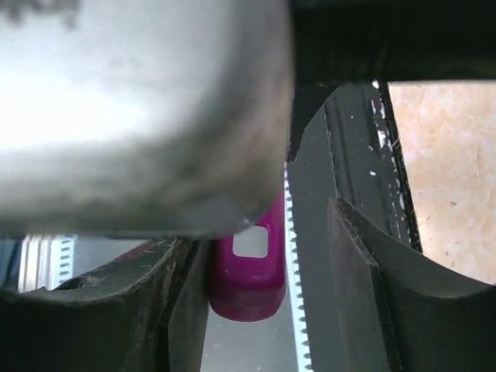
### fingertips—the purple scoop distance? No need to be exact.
The purple scoop sits 4 centimeters from the gripper's fingertips.

